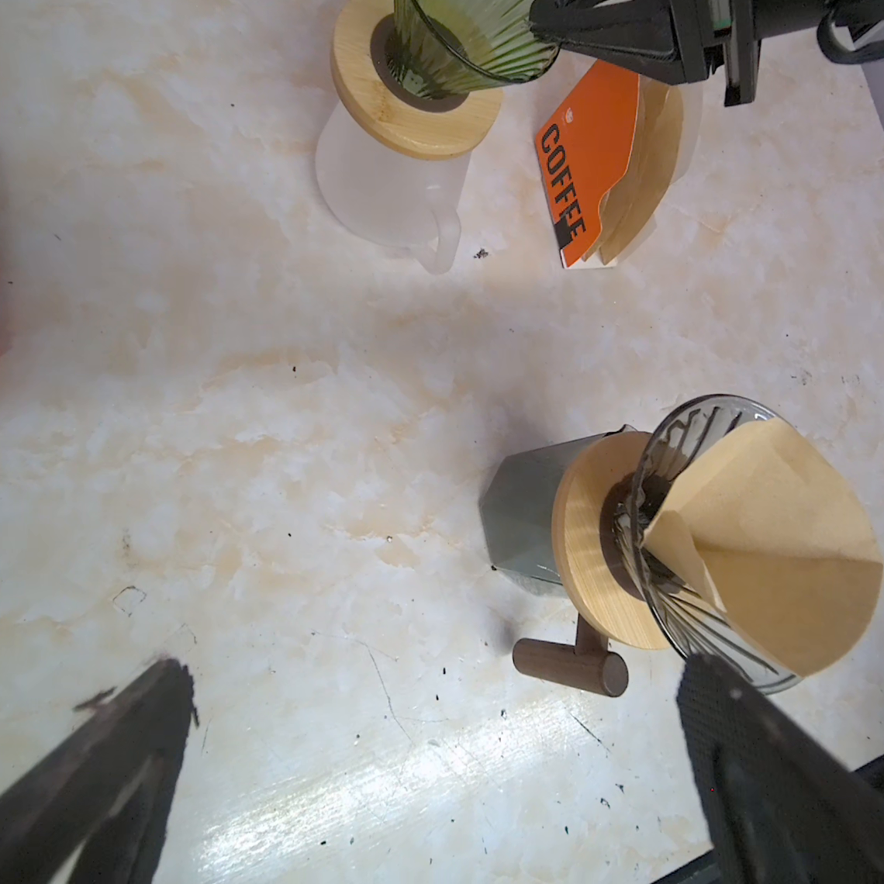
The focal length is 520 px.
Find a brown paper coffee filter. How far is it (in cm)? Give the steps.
Pixel: (783, 565)
Edge pixels: (692, 463), (867, 623)
Apparent size = √((867 - 692)² + (623 - 463)²) = 237 px
Actual size ≈ 9.6 cm
Depth = focal length × actual size / apparent size = 520 × 9.6 / 237 = 21.1 cm
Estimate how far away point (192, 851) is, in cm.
26.1
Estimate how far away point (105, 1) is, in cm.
33.8
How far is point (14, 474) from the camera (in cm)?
26.9
